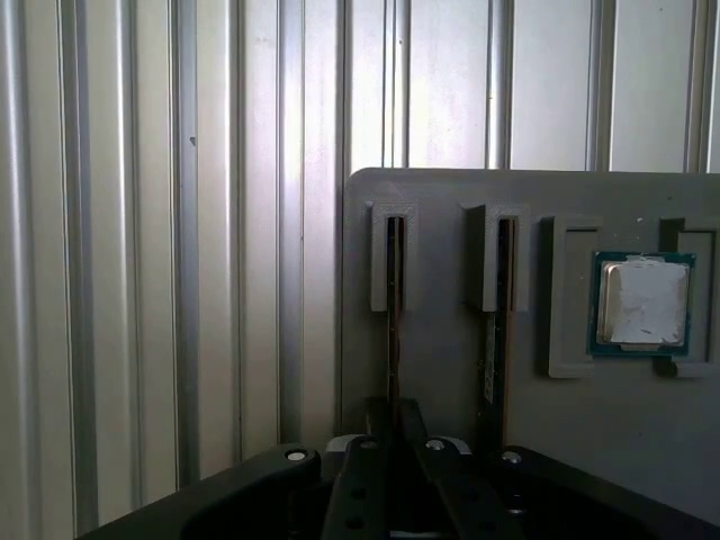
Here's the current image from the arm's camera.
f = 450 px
To set a sponge in the opposite half of the image from the part of the grey fixture plate at (633, 421), should the robot put it in the right or left half? left
Would the square silver processor chip at (644, 289) be right of centre in a horizontally flipped copy of this image? no
If you pull the grey fixture plate at (633, 421) toward the centre of the photo, on which side of it are you, left or right? left
